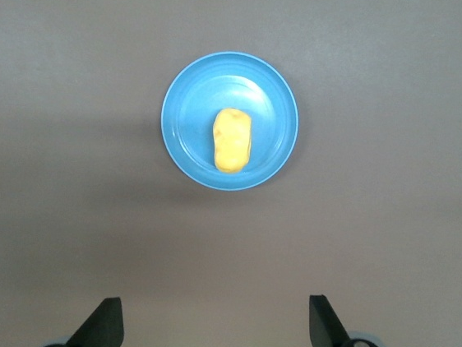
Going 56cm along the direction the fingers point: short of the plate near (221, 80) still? nope
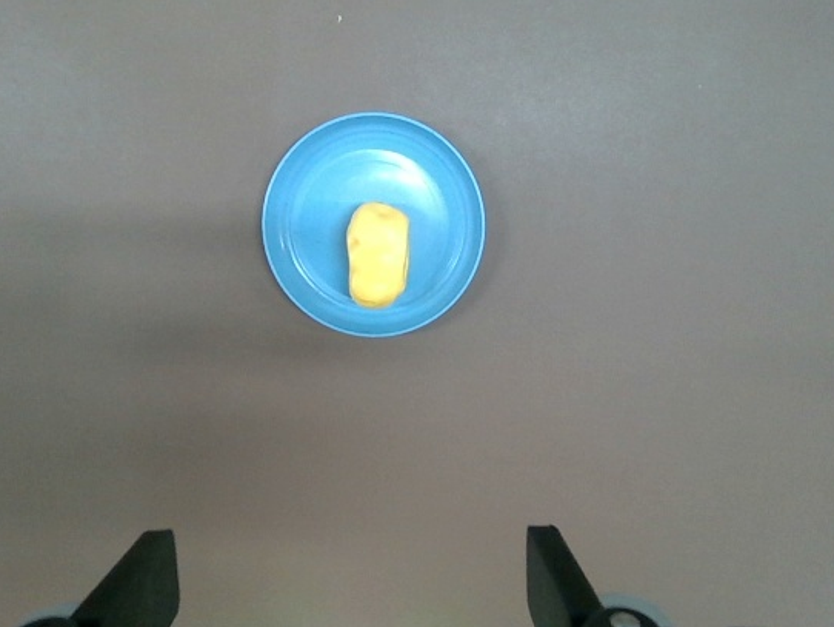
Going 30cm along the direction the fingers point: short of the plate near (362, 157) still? yep
